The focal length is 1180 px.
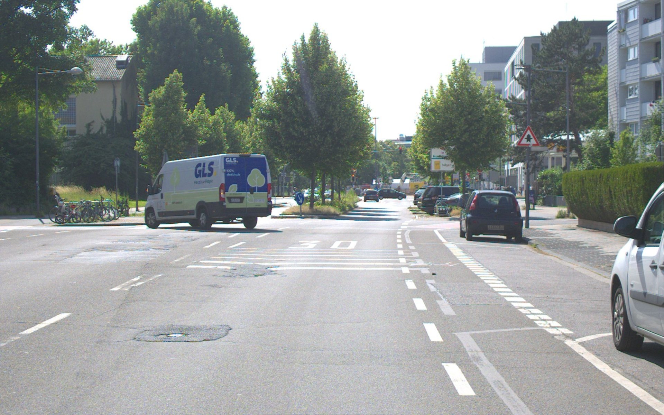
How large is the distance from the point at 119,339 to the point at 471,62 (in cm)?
5131

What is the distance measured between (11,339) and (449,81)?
5043 cm

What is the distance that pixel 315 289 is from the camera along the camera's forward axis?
1718 centimetres

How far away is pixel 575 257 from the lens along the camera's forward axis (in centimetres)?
2630

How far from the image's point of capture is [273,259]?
24.1 metres

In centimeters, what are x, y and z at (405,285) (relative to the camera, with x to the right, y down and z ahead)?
(116, 125, 1816)

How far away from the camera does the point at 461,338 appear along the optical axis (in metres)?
12.1

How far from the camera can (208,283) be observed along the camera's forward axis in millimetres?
18248

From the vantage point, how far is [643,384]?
30.7 feet

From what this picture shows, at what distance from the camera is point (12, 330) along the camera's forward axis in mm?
12243

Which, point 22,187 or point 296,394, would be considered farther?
point 22,187

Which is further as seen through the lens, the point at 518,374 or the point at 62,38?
the point at 62,38

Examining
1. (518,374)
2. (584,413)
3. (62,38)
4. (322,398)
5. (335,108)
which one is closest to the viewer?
(584,413)

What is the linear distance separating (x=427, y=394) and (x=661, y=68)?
2953 inches

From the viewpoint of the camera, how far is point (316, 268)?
70.6 feet

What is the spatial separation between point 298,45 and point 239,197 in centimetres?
2435

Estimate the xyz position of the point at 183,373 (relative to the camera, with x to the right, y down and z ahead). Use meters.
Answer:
(-1.19, 1.37, 9.61)

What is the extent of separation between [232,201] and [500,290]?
22.9 meters

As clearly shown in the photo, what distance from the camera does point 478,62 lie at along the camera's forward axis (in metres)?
61.4

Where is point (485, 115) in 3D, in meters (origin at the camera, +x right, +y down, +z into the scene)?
(7.92, -4.44, 60.21)

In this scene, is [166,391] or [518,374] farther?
[518,374]

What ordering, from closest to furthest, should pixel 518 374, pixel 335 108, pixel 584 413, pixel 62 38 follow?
pixel 584 413
pixel 518 374
pixel 335 108
pixel 62 38

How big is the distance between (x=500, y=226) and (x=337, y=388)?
2517 centimetres
